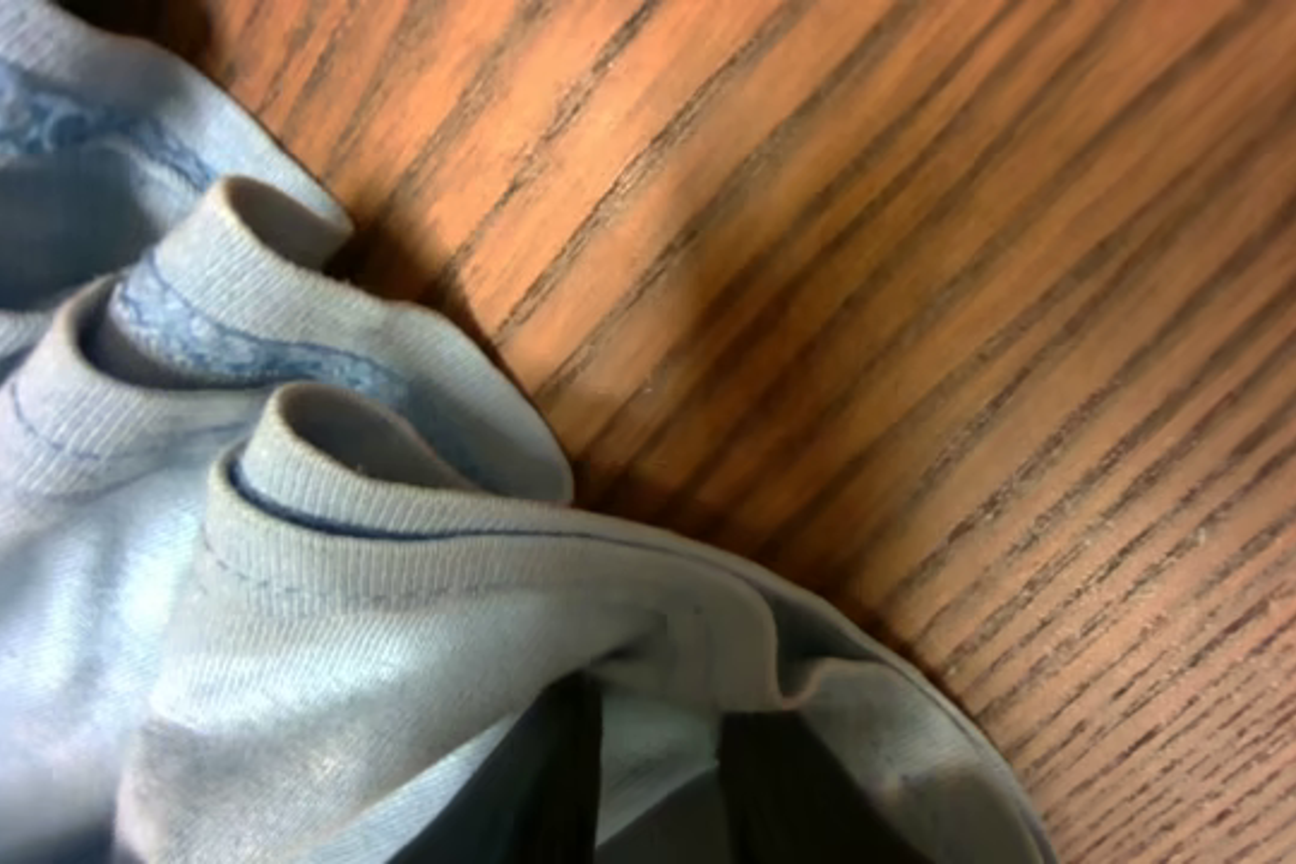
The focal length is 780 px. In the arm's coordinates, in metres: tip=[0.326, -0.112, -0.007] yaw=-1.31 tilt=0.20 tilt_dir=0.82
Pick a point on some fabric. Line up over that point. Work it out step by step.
Fabric: at (260, 577)
Going straight down, the gripper lands at: (658, 714)
Gap right in the picture ≈ -0.038 m
Gap up in the picture ≈ 0.024 m
Picture right, in the arm's axes = (cos(yaw), sin(yaw)) = (cos(-1.31), sin(-1.31)) = (0.258, -0.966)
Picture up, in the arm's axes = (-sin(yaw), cos(yaw)) = (0.966, 0.258)
Move = gap right × picture right + gap up × picture up = -0.038 × (0.258, -0.966) + 0.024 × (0.966, 0.258) = (0.013, 0.043) m
Goal = tip + move = (0.326, -0.112) + (0.013, 0.043) = (0.339, -0.069) m
Distance to move = √(0.013² + 0.043²) = 0.045 m
Lined up to begin with (within 0.02 m)? 0.045 ≥ 0.02, so no
